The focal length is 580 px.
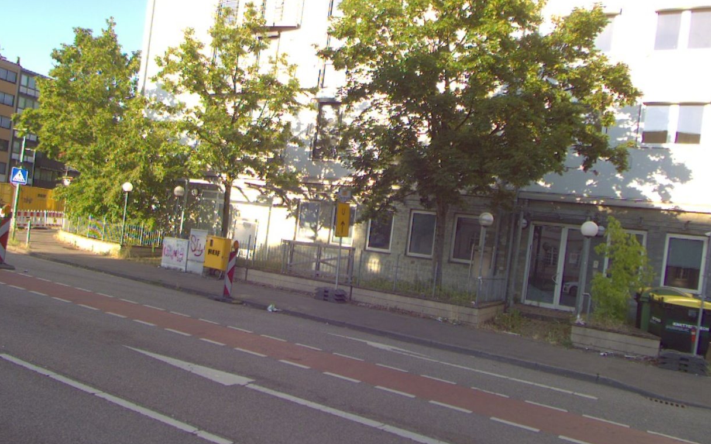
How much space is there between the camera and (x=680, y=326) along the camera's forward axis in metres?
12.9

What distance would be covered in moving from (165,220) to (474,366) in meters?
19.7

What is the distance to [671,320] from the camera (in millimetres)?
12926

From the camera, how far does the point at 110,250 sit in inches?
825

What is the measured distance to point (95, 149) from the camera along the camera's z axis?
2274cm

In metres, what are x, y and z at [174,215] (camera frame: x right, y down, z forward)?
(-8.43, -0.28, 26.10)

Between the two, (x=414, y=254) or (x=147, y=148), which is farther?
(x=147, y=148)

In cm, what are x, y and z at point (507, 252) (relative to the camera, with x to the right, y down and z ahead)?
(502, 100, 1993)

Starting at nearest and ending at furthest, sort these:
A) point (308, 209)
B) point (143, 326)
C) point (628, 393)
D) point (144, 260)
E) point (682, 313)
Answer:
point (143, 326) → point (628, 393) → point (682, 313) → point (144, 260) → point (308, 209)

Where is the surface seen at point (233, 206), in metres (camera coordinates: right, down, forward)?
(-5.34, -0.64, 24.70)

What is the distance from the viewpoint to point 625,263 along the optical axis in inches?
596

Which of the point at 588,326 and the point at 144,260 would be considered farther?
the point at 144,260

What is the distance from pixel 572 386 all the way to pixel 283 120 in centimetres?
1716

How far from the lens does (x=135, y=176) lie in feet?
69.6

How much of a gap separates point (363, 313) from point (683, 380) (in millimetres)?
6698

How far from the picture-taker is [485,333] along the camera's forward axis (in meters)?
13.9

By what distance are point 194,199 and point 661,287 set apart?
18411 mm

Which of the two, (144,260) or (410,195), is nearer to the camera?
(144,260)

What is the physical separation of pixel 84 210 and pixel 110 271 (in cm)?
930

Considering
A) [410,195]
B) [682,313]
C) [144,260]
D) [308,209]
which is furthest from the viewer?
[308,209]

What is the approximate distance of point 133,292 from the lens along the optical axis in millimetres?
12772

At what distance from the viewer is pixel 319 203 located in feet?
75.9

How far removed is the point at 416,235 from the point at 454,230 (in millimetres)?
1394
